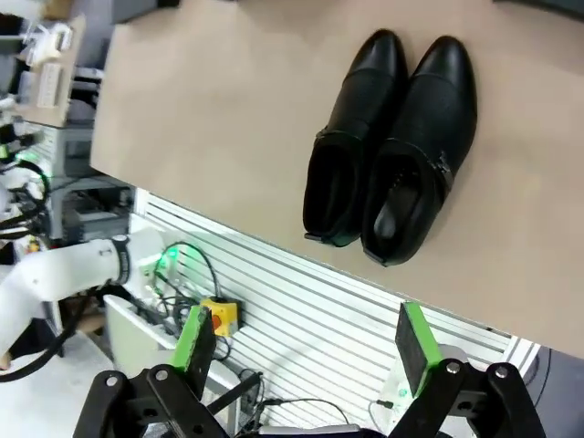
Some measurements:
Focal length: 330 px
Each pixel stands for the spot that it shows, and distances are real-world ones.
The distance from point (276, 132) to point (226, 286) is 41.3 cm.
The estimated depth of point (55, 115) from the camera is 133.5 cm.
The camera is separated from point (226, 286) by 75.5 cm.
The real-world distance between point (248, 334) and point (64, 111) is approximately 141.1 cm.
